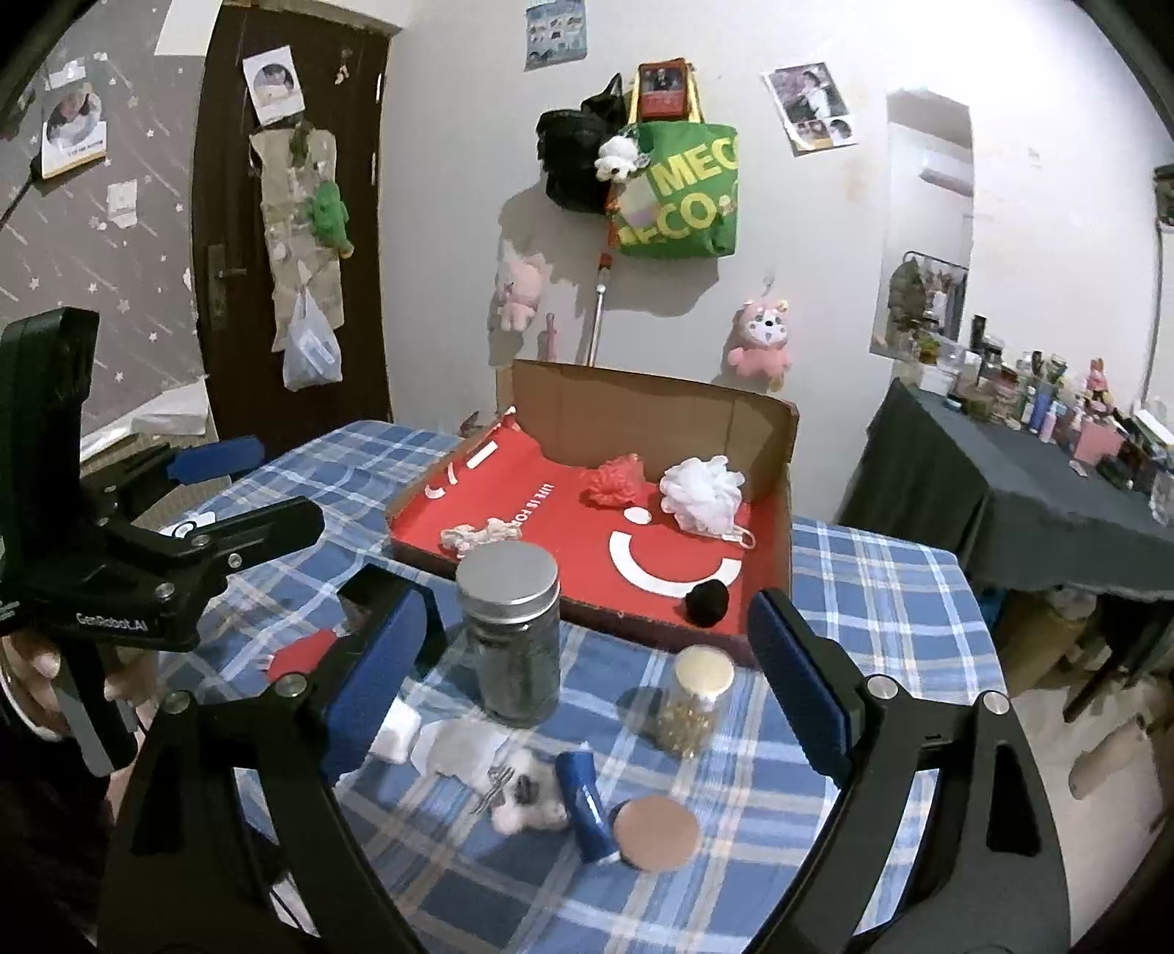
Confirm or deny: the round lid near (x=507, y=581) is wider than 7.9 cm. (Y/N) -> N
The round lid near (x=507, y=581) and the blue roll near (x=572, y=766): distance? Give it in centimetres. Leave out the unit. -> 11.9
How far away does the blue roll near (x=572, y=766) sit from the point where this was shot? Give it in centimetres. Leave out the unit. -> 22.2
